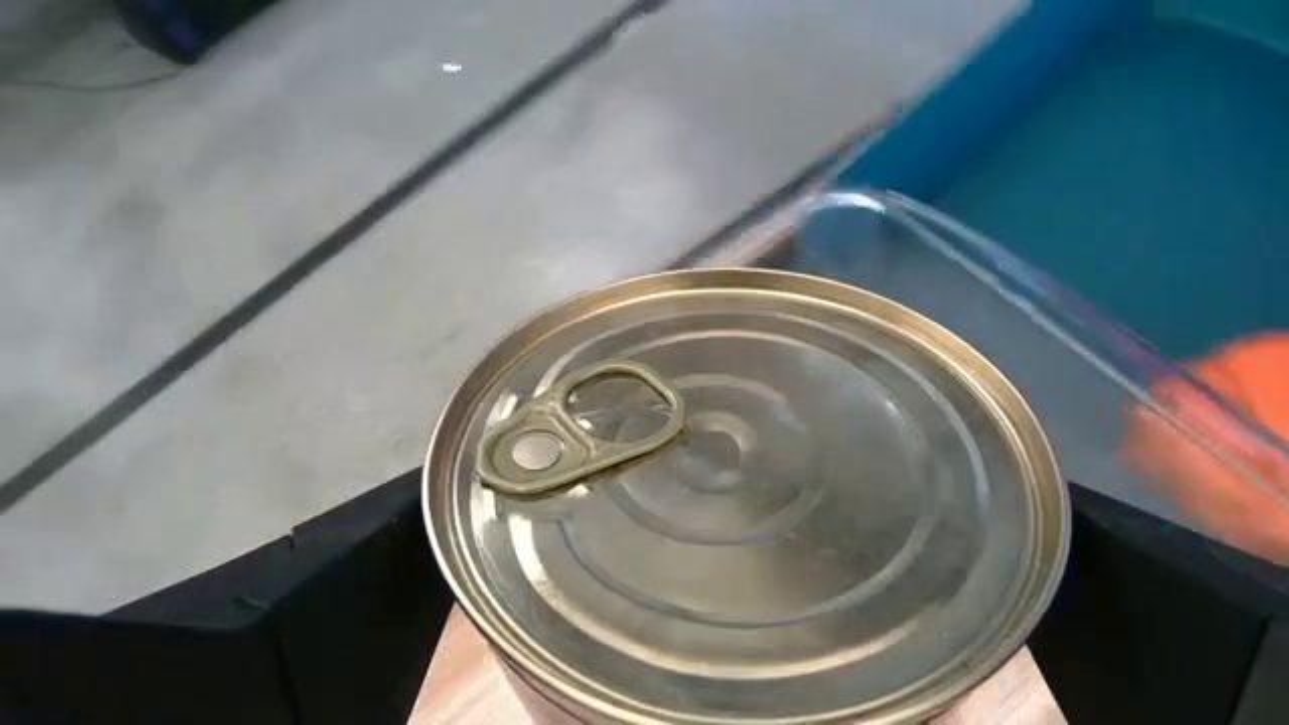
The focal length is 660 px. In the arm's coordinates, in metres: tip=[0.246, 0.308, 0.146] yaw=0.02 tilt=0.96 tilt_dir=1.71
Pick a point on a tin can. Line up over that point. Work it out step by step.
Tin can: pixel (746, 502)
Spot straight below the gripper: (711, 482)
Error right in the picture ≈ 0.006 m
Error up in the picture ≈ -0.013 m
Picture right, in the arm's axes = (cos(yaw), sin(yaw)) = (cos(0.02), sin(0.02)) = (1.000, 0.020)
Picture up, in the arm's axes = (-sin(yaw), cos(yaw)) = (-0.020, 1.000)
Move = error right × picture right + error up × picture up = 0.006 × (1.000, 0.020) + (-0.013) × (-0.020, 1.000) = (0.006, -0.013) m
New position = tip + move = (0.246, 0.308) + (0.006, -0.013) = (0.252, 0.295) m
Length of the move = √(0.006² + (-0.013)²) = 0.014 m
Lined up before moving (within 0.02 m)? 0.014 < 0.02, so yes
